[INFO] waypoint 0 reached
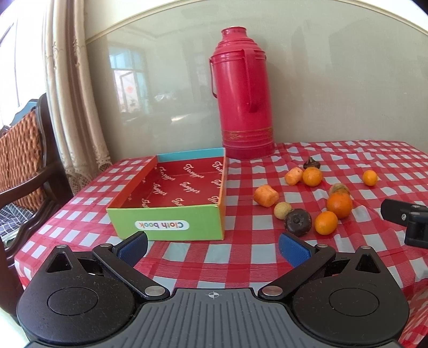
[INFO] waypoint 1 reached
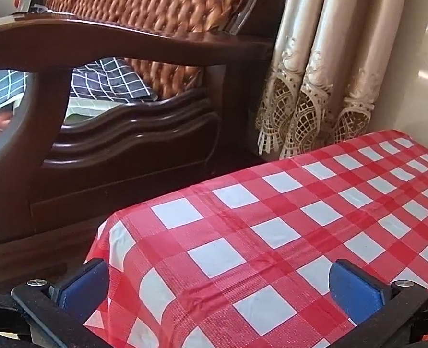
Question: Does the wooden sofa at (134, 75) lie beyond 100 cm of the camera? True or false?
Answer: False.

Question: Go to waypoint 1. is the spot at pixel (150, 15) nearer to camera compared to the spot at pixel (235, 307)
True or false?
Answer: False.

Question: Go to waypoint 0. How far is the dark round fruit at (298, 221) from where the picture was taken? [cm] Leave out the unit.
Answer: 24

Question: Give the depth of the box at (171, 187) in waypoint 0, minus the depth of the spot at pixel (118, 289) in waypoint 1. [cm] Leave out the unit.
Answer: 15

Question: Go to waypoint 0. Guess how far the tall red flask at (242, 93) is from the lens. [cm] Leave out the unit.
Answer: 44

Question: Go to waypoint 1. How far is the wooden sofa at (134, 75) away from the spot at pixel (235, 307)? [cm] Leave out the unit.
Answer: 74

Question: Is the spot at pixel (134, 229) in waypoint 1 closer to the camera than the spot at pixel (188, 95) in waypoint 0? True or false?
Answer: True.

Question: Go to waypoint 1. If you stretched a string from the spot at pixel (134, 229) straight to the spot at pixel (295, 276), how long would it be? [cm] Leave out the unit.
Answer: 13

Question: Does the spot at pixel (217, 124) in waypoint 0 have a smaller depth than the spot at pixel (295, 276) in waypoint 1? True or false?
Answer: False.

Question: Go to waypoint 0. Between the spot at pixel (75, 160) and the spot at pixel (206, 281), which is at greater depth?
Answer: spot at pixel (75, 160)

